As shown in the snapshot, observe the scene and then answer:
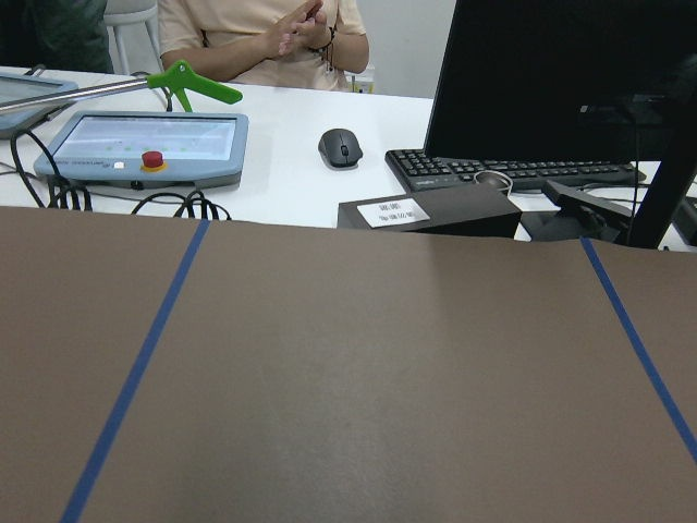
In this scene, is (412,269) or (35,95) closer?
(412,269)

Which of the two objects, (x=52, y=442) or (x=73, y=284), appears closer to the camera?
(x=52, y=442)

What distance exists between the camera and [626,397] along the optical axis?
1.282 ft

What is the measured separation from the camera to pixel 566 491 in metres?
0.326

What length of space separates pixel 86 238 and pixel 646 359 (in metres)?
0.522

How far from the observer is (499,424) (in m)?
0.361

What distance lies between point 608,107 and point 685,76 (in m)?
0.090

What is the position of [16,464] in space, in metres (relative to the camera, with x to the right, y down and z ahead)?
(-0.205, 0.127, 0.309)

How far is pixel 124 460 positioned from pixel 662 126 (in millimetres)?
675

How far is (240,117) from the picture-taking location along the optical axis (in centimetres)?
89.1

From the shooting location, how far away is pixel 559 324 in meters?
0.449

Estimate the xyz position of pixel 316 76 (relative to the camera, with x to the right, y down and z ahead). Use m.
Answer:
(-0.082, -0.465, 1.278)

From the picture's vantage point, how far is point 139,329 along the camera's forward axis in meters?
0.402

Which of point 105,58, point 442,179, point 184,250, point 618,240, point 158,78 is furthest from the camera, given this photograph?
point 105,58

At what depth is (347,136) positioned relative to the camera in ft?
2.819

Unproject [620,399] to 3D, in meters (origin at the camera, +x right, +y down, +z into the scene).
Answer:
(0.210, 0.108, 0.388)

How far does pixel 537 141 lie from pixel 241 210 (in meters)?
0.407

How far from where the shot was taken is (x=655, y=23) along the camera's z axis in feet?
1.738

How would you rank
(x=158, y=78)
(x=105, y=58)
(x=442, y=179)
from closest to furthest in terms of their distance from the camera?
(x=442, y=179), (x=158, y=78), (x=105, y=58)

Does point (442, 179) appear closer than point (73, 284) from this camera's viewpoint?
No

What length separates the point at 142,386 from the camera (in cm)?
36.2

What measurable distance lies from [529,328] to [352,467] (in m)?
0.208

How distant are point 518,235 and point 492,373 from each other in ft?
1.143
